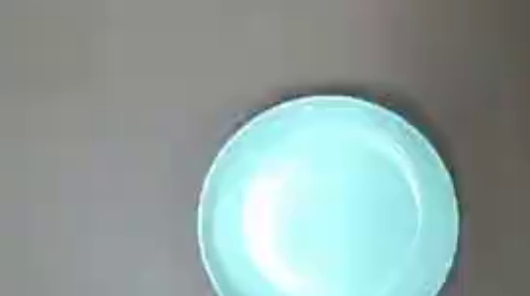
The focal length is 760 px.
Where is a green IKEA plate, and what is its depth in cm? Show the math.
Location: (328, 200)
Opposite edges: (199, 224), (458, 224)
Apparent span = 458 − 199 = 259 px
Physical span ≈ 20.2 cm
Depth = focal length × physical span / apparent span = 760 × 20.2 / 259 = 59.3 cm
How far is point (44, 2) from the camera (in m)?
0.59
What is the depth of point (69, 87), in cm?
59.5
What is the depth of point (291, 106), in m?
0.59
